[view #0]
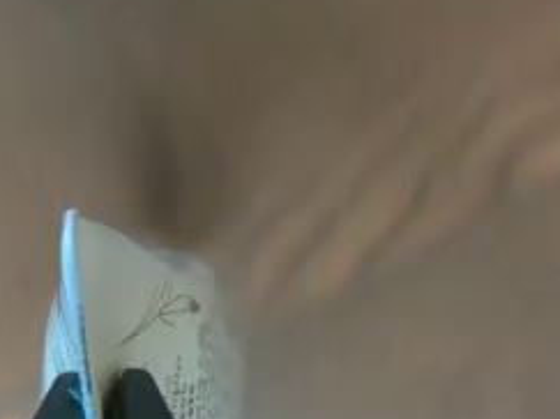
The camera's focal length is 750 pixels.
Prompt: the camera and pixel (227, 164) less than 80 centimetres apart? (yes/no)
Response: yes

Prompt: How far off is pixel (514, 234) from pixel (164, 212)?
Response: 15.8 centimetres

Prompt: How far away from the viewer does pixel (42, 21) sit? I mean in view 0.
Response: Close to 37.4 centimetres.

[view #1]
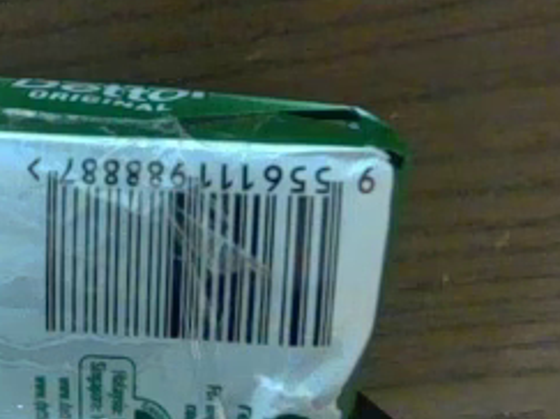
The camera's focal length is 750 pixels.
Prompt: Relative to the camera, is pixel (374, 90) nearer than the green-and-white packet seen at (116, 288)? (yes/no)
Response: no

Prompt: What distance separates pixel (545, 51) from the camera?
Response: Around 9.8 centimetres.

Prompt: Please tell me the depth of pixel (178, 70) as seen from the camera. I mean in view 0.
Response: The camera is 37.4 centimetres from pixel (178, 70).

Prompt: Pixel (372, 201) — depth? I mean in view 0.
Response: Maybe 36.9 centimetres.

